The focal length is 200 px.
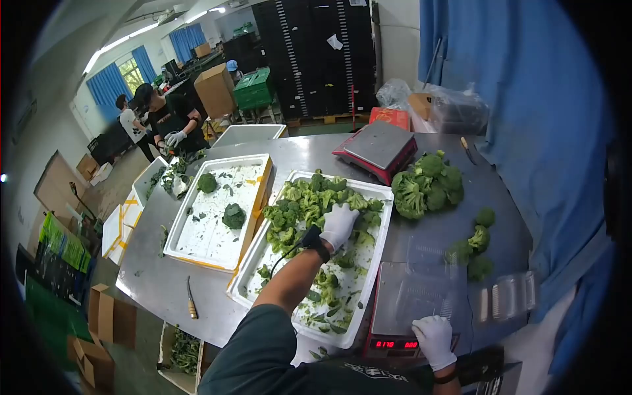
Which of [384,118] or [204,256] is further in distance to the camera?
[384,118]

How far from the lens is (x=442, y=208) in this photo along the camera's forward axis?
0.735m

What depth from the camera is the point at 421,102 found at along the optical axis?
123.3 centimetres

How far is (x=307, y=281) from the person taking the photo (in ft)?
1.414

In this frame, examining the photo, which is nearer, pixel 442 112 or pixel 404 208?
pixel 404 208

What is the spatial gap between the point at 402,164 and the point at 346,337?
2.432 ft

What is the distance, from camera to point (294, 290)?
1.262 feet

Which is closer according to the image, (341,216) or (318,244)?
(318,244)

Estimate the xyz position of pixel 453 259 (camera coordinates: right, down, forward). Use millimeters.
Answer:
(436, 215, 489)

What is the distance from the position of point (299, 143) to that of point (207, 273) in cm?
82.2

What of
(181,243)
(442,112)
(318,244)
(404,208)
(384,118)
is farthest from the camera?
(384,118)

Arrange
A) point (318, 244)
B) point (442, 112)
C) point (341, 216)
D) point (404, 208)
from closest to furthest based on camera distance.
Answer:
point (318, 244), point (341, 216), point (404, 208), point (442, 112)

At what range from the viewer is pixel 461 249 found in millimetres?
517

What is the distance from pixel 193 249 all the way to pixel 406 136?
1.135 metres

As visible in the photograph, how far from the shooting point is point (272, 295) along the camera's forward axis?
343 mm

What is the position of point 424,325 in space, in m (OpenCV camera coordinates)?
(0.270, 0.325, 0.350)

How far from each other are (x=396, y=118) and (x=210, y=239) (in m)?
1.450

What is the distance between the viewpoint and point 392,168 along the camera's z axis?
2.657 ft

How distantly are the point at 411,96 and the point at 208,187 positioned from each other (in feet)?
5.387

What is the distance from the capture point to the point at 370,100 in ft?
7.329

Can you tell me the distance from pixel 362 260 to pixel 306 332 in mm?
300

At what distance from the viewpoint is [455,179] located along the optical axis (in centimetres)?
62.4

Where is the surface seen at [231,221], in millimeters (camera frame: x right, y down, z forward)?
(-321, 123, 755)
